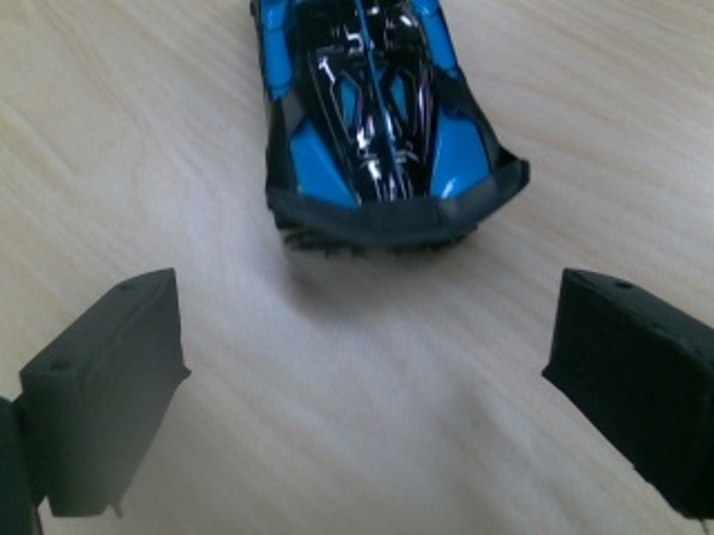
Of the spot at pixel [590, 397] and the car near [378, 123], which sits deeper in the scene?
the car near [378, 123]

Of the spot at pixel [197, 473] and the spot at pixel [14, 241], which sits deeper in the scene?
the spot at pixel [14, 241]

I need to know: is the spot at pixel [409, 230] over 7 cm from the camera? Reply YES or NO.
YES

